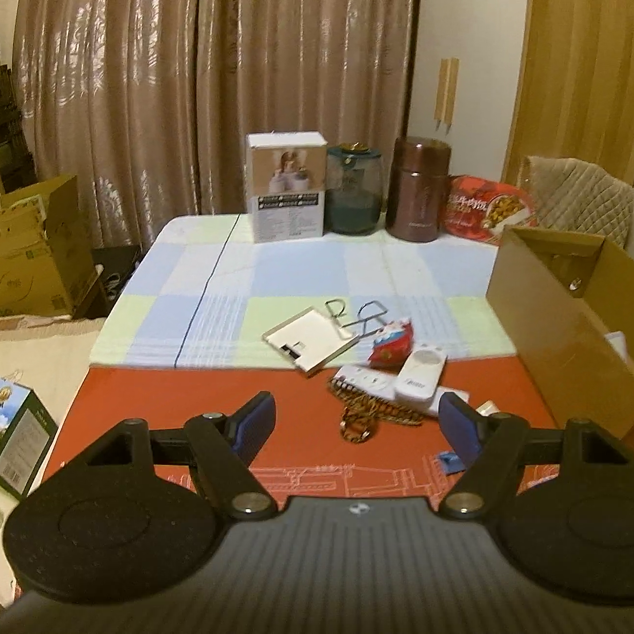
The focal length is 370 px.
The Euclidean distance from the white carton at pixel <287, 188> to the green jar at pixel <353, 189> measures 12 cm.
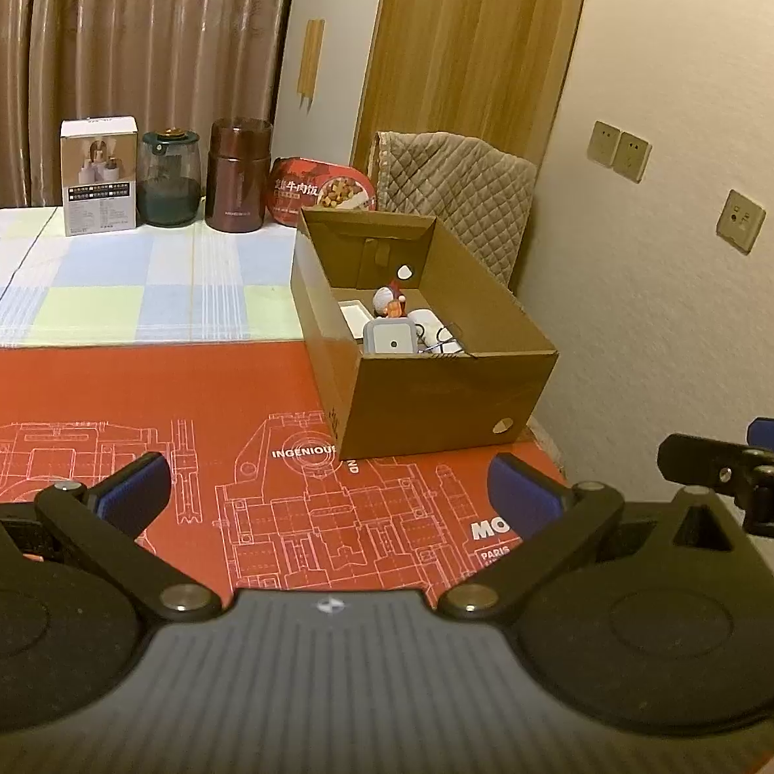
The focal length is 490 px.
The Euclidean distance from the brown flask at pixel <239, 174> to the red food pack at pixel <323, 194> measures 16 cm.
